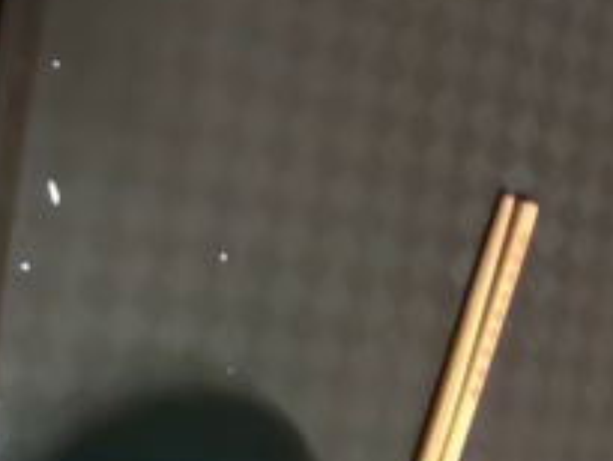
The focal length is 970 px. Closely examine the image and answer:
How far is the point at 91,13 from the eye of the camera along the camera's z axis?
0.282 meters

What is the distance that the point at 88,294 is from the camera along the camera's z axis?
0.914 feet

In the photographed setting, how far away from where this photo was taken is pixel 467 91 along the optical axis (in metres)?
0.354

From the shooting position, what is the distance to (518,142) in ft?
1.200

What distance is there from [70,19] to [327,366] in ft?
0.445

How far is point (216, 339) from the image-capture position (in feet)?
0.985

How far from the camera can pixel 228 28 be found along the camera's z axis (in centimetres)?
30.5

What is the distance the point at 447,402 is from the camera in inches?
13.49

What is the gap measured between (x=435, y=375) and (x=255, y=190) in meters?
0.094

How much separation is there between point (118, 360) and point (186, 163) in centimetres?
6.3

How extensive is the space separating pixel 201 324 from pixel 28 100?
0.085 meters

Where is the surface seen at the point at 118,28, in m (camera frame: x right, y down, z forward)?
(-0.056, -0.059, 0.286)

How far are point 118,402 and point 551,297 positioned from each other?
0.565 feet

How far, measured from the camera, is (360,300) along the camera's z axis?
1.078ft

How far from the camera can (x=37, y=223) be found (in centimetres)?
27.1

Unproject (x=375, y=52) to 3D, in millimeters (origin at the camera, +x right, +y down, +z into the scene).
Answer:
(21, -58, 334)

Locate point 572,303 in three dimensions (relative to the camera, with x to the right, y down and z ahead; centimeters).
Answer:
(9.7, 2.8, 37.8)

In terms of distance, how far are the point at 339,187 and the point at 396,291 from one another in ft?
0.137
